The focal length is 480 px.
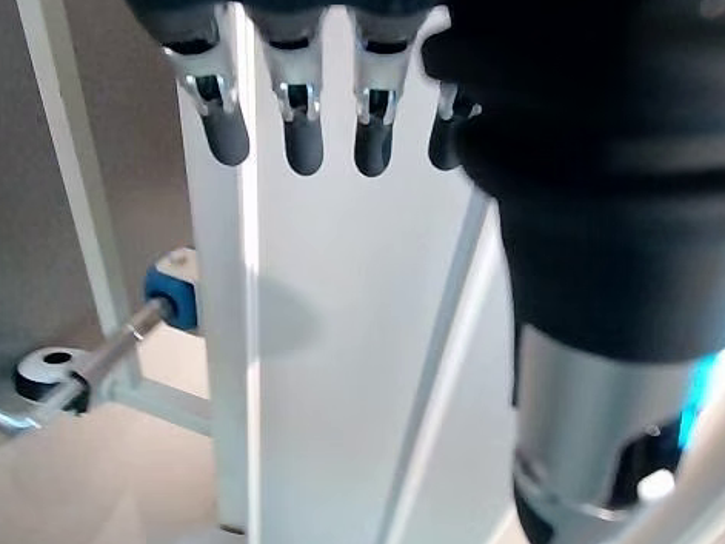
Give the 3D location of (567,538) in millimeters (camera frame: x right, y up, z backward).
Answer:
(37, -48, -83)

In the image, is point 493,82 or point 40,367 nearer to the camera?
point 493,82

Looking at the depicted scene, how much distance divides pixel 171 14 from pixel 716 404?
256 mm

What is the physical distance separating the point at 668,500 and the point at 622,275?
9.76 inches

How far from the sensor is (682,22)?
0.045 m

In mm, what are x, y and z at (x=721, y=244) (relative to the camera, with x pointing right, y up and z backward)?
(38, 3, -52)

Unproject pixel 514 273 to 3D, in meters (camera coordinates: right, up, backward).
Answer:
(0.022, 0.000, -0.069)

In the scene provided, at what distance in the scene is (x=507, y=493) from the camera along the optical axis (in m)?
0.271

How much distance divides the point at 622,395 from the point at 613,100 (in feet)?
0.125

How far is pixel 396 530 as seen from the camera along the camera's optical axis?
317 mm

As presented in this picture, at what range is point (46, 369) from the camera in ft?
1.959

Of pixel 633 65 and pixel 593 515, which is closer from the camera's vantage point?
pixel 633 65

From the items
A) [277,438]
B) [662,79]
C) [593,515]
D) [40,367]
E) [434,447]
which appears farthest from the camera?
[40,367]

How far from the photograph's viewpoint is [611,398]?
6.5 cm

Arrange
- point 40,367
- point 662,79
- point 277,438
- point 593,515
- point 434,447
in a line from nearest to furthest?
1. point 662,79
2. point 593,515
3. point 434,447
4. point 277,438
5. point 40,367

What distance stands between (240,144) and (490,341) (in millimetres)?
147

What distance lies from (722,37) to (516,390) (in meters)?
0.054

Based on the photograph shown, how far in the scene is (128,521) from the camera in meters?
0.907

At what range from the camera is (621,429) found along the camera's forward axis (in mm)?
67

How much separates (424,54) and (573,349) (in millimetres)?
45

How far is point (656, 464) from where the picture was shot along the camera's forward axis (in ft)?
0.231

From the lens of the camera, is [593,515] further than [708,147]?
Yes

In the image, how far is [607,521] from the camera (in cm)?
7.8
